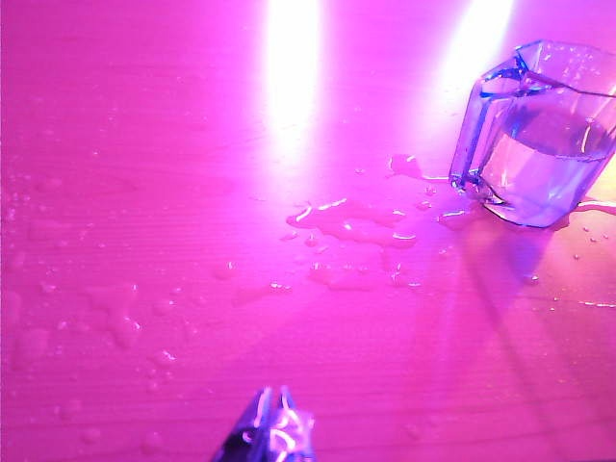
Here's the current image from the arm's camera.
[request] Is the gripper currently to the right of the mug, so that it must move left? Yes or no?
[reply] no
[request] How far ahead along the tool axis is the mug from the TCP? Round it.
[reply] 0.19 meters
